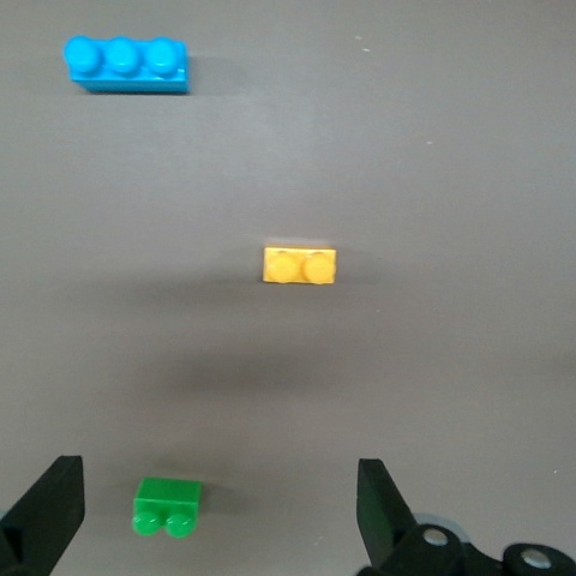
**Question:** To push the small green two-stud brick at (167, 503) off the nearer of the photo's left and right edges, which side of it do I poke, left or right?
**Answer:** Right.

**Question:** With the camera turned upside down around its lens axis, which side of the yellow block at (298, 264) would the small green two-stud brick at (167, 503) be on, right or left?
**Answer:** Right.

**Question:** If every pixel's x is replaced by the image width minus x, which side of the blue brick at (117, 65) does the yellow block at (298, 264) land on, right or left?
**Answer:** Left.

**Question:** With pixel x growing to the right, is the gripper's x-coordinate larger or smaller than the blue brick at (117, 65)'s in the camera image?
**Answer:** Larger.

